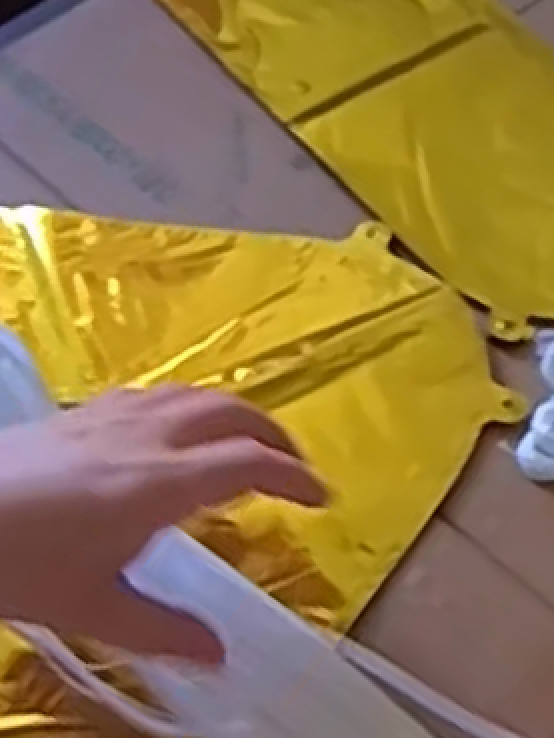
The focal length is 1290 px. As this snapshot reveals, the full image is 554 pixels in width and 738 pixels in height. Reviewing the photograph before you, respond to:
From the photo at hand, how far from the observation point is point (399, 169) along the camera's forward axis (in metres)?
0.60

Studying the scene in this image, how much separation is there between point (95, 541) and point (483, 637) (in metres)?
0.16

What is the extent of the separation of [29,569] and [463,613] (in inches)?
6.74

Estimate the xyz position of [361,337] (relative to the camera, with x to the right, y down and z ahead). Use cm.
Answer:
(3.6, -1.3, 54.5)

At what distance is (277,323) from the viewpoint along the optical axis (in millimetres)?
548

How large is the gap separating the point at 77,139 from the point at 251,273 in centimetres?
12.5

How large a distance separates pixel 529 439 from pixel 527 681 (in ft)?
0.33

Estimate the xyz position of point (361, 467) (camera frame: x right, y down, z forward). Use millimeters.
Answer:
(34, 39, 509)

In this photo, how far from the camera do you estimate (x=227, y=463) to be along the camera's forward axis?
397 millimetres

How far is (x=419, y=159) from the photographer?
0.61m

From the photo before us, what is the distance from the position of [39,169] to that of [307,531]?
23.3 centimetres

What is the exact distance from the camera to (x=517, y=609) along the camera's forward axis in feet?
1.57

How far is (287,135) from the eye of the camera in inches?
24.49

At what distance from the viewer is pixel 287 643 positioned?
1.474 feet

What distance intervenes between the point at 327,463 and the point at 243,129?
7.52 inches

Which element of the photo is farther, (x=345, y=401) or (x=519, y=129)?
(x=519, y=129)

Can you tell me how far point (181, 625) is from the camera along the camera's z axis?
16.19 inches

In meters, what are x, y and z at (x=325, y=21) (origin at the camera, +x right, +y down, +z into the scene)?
(0.026, -0.184, 0.686)

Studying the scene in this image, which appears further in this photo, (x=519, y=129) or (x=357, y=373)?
(x=519, y=129)

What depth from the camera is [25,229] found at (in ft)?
1.94
